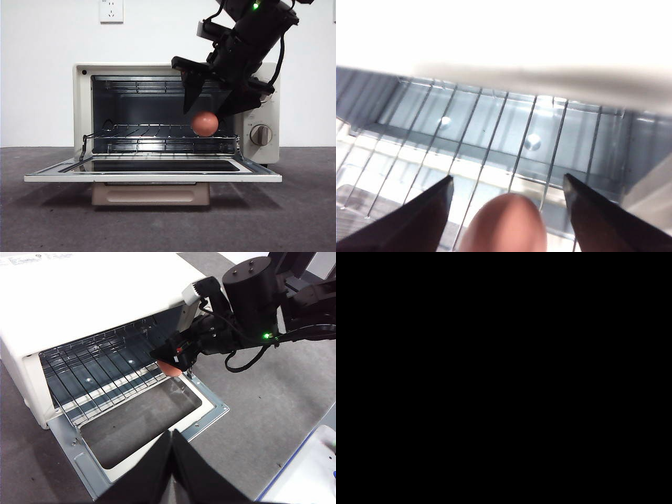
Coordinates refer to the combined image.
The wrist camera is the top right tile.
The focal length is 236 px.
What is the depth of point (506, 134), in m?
0.24
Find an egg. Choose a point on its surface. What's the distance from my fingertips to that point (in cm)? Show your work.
Where the fingertips would meet: pixel (510, 182), depth ≈ 12.3 cm
Egg: pixel (504, 226), depth ≈ 12.8 cm
Forward = object depth - fingertip depth = 12.8 - 12.3 = 0.5 cm
Right of the fingertips ≈ -0.3 cm
Down from the fingertips ≈ 2.5 cm
Total distance = √(forward² + right² + down²) = √(0.5² + (-0.3)² + 2.5²) = 2.6 cm
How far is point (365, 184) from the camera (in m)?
0.27
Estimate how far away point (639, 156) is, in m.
0.21
